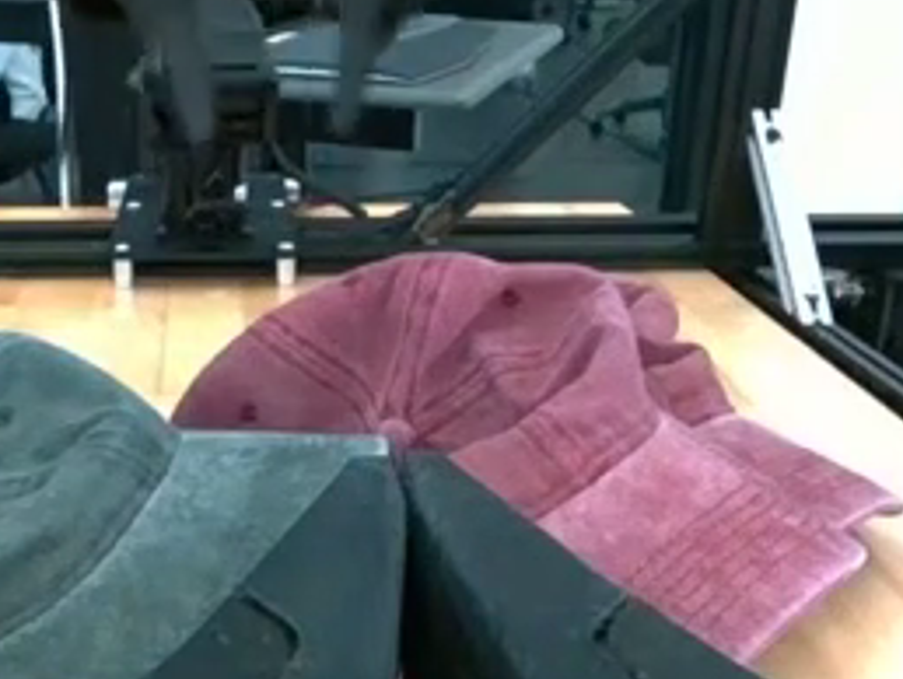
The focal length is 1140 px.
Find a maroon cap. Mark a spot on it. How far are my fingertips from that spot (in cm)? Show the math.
Where the fingertips would meet: pixel (398, 505), depth ≈ 11.0 cm
Maroon cap: pixel (428, 330), depth ≈ 45.6 cm
Ahead = object depth − fingertip depth = 45.6 − 11.0 = 34.6 cm
Right of the fingertips ≈ 4.4 cm
Down from the fingertips ≈ -1.0 cm
Straight-line distance = √(ahead² + right² + down²) = √(34.6² + 4.4² + (-1.0)²) = 34.9 cm
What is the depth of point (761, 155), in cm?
72.8
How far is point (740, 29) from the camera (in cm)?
72.6
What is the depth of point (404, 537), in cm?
8.5
